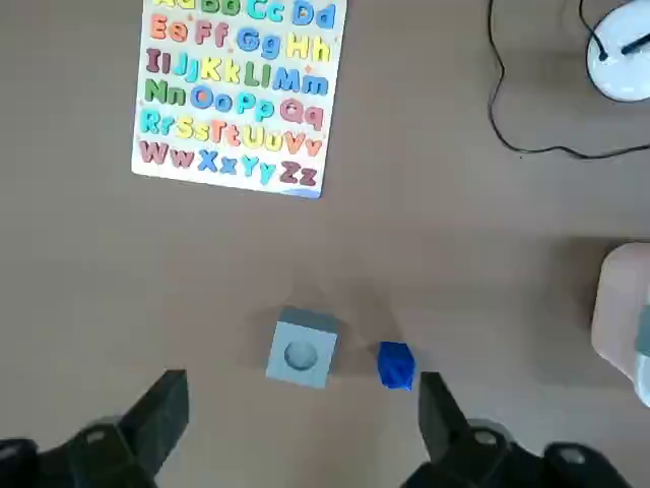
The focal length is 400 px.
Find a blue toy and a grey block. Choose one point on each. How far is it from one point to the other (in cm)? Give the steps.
Blue toy: pixel (395, 364), depth: about 58.8 cm
Grey block: pixel (302, 352), depth: about 59.6 cm
Offset in the image plane: about 14.1 cm
Depth offset = 59.6 - 58.8 = 0.8 cm
Distance = sqrt(offset in the image plane^2 + depth offset^2) = sqrt(14.1^2 + 0.8^2) = 14.1 cm
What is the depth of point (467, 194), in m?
0.621
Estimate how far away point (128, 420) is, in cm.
10.9
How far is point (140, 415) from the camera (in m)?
0.108
